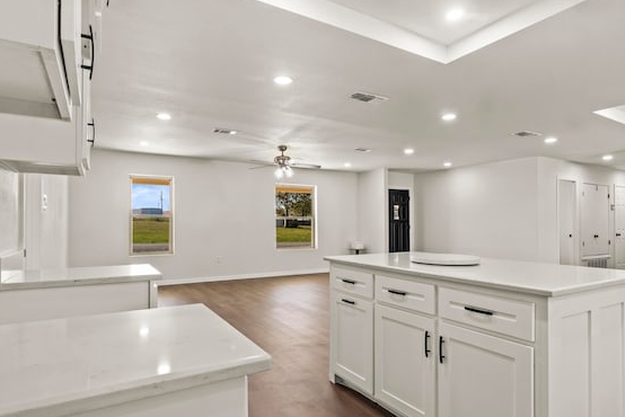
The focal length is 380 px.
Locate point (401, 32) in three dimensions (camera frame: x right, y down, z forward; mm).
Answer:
(638, -1277, 2829)

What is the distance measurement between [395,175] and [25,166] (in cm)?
871

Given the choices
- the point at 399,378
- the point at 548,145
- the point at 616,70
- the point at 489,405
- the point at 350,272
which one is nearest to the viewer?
the point at 489,405

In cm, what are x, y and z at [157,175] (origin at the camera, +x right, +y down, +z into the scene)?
(-295, -63, 721)

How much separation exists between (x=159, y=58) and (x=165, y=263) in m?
5.03

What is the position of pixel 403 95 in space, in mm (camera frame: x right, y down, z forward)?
(888, -1112, 3823)

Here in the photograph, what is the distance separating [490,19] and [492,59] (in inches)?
14.9

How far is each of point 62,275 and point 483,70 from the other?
3359mm

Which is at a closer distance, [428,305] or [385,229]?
[428,305]

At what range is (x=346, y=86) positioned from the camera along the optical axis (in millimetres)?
3560

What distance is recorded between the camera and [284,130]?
17.4ft

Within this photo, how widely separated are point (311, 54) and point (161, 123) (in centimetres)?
280

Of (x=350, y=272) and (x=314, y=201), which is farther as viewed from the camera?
(x=314, y=201)

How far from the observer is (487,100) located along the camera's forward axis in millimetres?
4035

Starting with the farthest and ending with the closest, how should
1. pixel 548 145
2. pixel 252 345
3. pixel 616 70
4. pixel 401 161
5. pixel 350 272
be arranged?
1. pixel 401 161
2. pixel 548 145
3. pixel 616 70
4. pixel 350 272
5. pixel 252 345

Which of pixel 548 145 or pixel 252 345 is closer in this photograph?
pixel 252 345

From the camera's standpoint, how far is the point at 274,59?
9.78ft

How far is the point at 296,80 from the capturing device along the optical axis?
3.43 metres

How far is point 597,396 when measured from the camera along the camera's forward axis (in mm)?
1745

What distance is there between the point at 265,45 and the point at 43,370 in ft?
8.16

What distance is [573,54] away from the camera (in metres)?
2.94

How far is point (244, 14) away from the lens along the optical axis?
2.34 meters

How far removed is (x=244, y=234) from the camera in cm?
804
